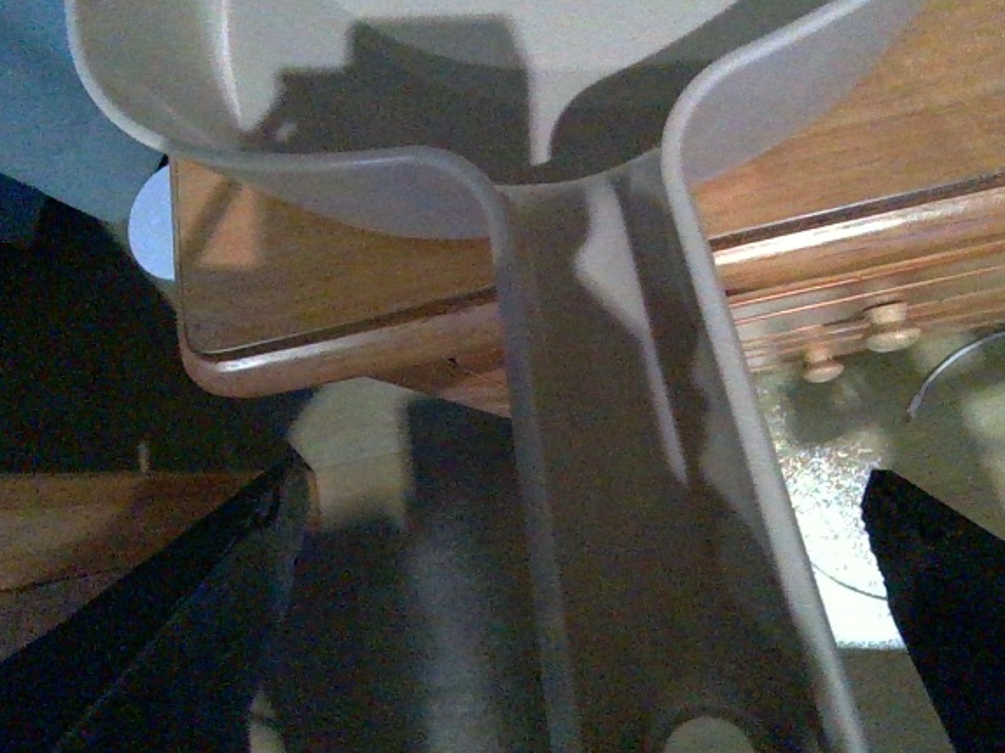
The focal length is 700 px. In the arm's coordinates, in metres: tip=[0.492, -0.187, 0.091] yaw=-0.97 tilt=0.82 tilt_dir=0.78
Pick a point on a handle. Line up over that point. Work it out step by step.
Handle: at (628, 511)
Spot straight below the gripper: (583, 490)
Gap right in the image ≈ 0.007 m
Gap up in the image ≈ -0.004 m
Image right, in the arm's axes = (cos(yaw), sin(yaw)) = (cos(-0.97), sin(-0.97)) = (0.565, -0.825)
Image up, in the arm's axes = (-sin(yaw), cos(yaw)) = (0.825, 0.565)
Move = gap right * image right + gap up * image up = 0.007 * (0.565, -0.825) + (-0.004) * (0.825, 0.565) = (0.001, -0.008) m
Goal = tip + move = (0.492, -0.187) + (0.001, -0.008) = (0.493, -0.195) m
Length of the move = sqrt(0.001^2 + (-0.008)^2) = 0.008 m
Already lined up (within 0.02 m)? 0.008 < 0.02, so yes
